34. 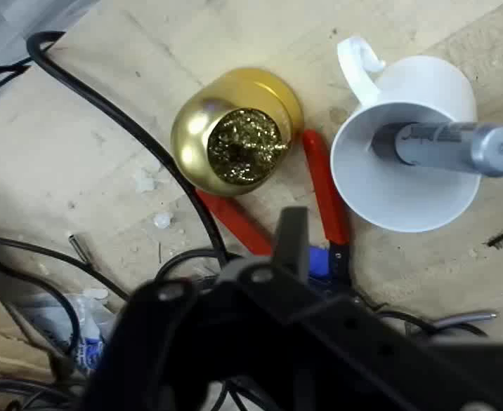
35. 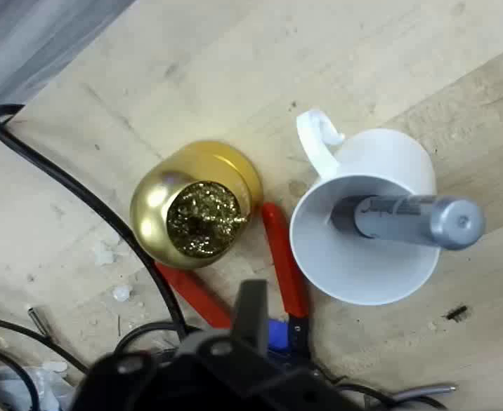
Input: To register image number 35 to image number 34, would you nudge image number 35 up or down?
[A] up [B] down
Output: A
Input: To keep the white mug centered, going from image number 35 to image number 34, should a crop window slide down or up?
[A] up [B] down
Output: A
